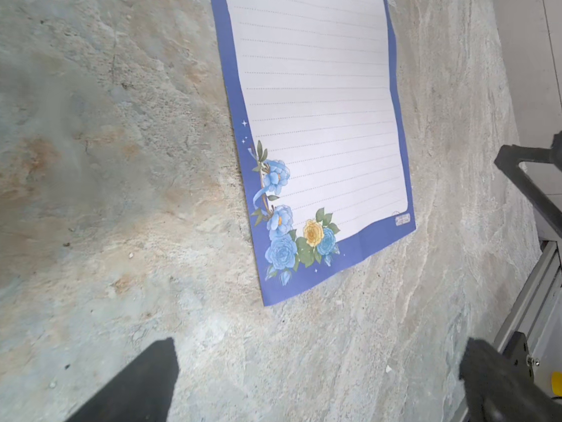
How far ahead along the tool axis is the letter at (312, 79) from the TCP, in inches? 7 in
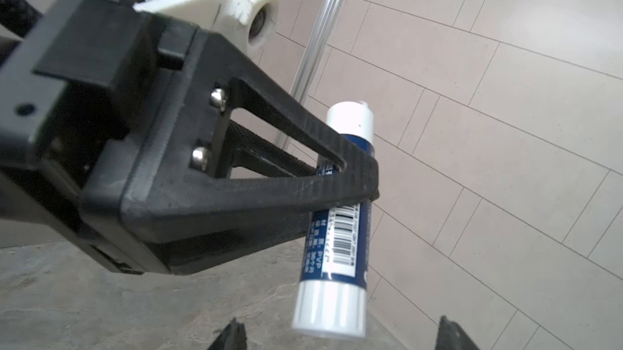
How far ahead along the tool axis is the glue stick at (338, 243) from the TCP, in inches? 1 in
